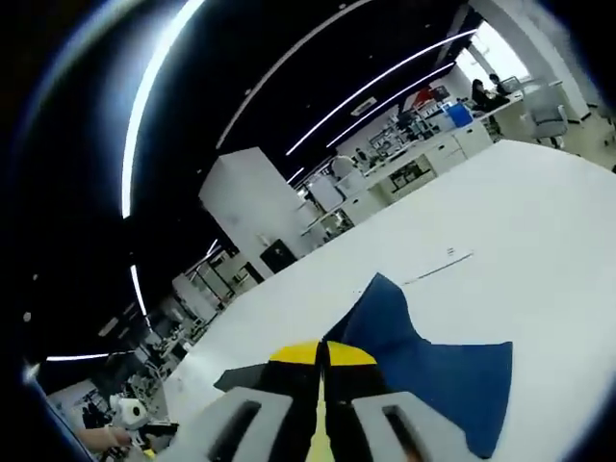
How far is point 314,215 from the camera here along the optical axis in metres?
2.704

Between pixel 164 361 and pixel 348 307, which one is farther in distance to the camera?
pixel 164 361

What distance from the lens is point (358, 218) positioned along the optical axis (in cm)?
233.0

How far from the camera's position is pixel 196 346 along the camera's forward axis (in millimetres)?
1186

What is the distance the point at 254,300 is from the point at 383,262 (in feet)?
3.137

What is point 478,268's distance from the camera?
0.256 metres

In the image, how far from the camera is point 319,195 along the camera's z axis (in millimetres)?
2473

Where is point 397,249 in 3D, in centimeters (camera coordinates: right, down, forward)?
(20.9, 0.7, 52.3)

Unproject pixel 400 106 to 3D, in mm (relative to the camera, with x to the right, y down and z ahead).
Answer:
(2459, -4286, 4720)

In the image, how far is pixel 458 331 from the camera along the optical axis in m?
0.203

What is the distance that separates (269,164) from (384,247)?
131.05 inches

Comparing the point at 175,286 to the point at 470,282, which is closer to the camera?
the point at 470,282

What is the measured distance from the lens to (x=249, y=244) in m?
3.102

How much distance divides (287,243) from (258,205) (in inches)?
27.79

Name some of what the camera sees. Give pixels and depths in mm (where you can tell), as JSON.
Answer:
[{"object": "blue sleeve", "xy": [423, 372], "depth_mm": 188}, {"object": "table", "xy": [539, 212]}]

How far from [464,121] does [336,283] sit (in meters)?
2.306

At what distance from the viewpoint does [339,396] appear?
0.188ft

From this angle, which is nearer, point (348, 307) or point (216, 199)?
point (348, 307)
